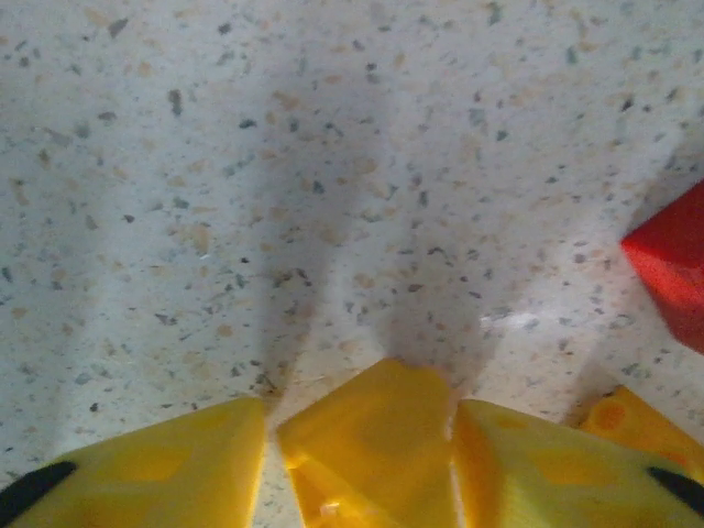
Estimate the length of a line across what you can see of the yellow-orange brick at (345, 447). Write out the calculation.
True size ≈ 3.2 cm
Endpoints: (281, 451), (450, 442)
Size in pixels = sqrt((450 - 281)^2 + (451 - 442)^2) = 169 px
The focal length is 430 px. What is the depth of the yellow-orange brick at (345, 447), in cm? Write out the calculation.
Depth = focal length * true size / size in pixels = 430 * 3.2 / 169 = 8.1 cm
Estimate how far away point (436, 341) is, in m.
0.094
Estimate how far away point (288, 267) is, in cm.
8.6
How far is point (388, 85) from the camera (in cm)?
7.8
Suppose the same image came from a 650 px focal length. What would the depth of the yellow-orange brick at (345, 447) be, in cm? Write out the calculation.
Depth = focal length * true size / size in pixels = 650 * 3.2 / 169 = 12.3 cm
